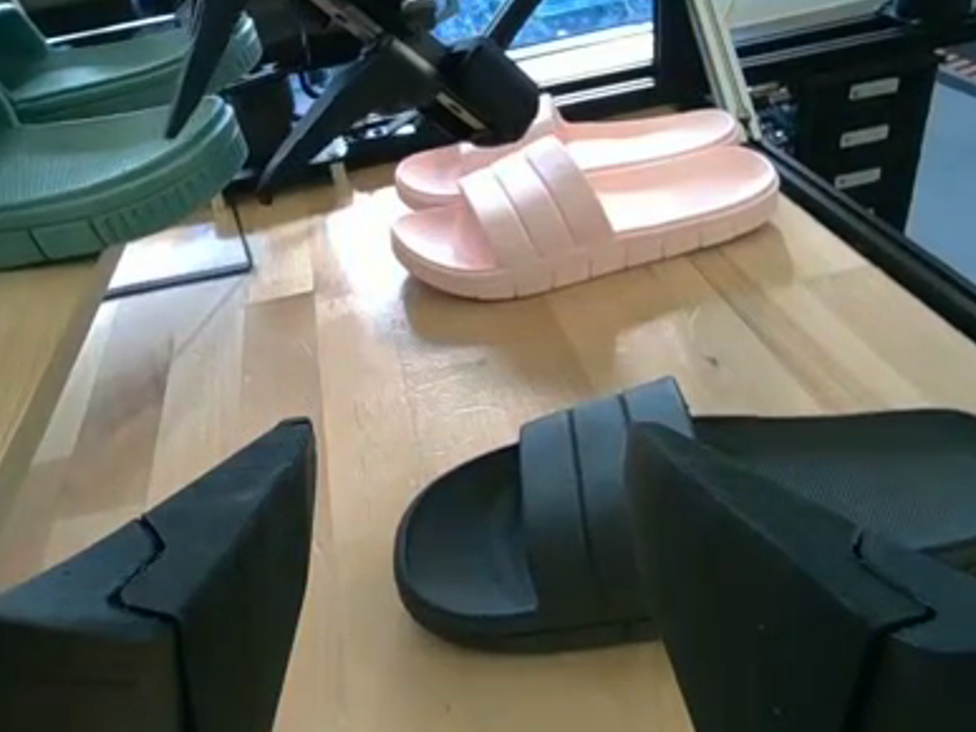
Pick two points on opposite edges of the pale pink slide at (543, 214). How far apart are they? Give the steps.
Actual span: about 25.5 cm
Edge pixels: (398, 254), (761, 156)
Span in pixels = sqrt((761 - 398)^2 + (254 - 156)^2) = 376 px
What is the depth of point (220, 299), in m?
0.581
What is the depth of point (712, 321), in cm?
46.1
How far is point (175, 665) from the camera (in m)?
0.055
